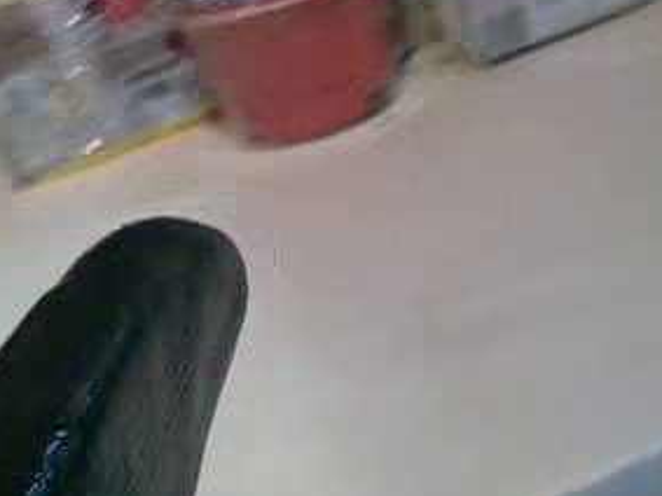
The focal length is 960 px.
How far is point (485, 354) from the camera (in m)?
0.30
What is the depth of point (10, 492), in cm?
6.0
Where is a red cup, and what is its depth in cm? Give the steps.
Position in the image: (295, 64)
Edges: (206, 88), (385, 33)
Apparent size = √((385 − 206)² + (88 − 33)²) = 187 px
Real size ≈ 10.4 cm
Depth = focal length × real size ÷ apparent size = 960 × 10.4 ÷ 187 = 53.4 cm
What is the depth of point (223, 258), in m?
0.10
